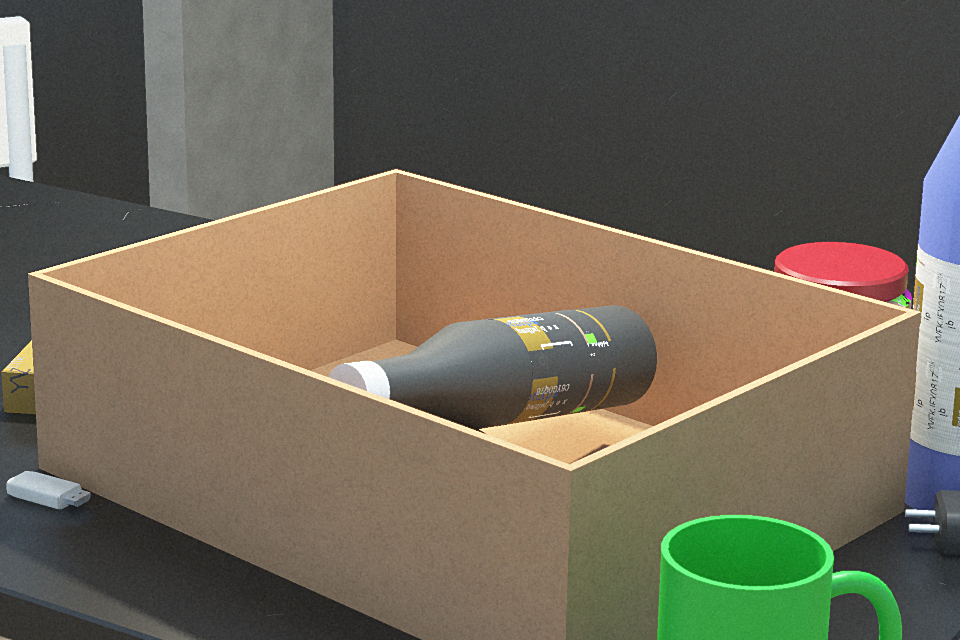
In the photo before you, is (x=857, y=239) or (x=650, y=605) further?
(x=857, y=239)

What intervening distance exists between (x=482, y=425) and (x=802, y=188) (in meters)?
3.025

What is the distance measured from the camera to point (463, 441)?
1.078 metres

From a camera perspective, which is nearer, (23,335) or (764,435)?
(764,435)

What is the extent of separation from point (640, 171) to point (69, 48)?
1.176 metres

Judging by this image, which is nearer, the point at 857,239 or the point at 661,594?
the point at 661,594

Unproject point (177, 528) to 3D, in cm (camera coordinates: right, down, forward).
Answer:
(-16.6, 11.5, 124.9)

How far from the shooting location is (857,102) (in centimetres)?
411.0

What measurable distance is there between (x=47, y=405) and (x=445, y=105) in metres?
3.070

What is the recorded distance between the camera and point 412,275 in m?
1.503

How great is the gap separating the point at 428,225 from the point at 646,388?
0.725 feet

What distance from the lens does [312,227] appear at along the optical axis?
4.732ft

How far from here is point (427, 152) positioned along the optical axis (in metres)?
4.376

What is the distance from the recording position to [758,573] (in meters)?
1.031

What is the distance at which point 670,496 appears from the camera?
110.2cm

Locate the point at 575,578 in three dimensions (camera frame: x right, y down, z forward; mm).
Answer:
(45, 121, 1059)

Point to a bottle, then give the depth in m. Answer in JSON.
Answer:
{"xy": [518, 367], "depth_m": 1.237}

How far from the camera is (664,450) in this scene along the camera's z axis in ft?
3.572
